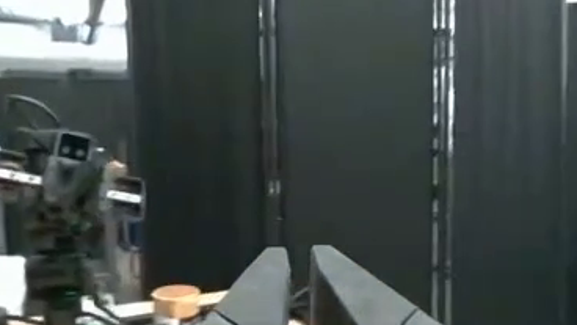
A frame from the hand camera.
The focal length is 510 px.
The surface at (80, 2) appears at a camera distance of 4.56 m.
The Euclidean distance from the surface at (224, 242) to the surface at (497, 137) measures 0.95 m.
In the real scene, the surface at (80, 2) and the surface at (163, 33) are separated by 3.44 m, point to point.
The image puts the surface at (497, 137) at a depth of 1.72 m.
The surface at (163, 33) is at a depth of 1.65 m.
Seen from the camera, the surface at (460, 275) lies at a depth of 1.70 m.
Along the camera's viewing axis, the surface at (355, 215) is 1.57 m out.
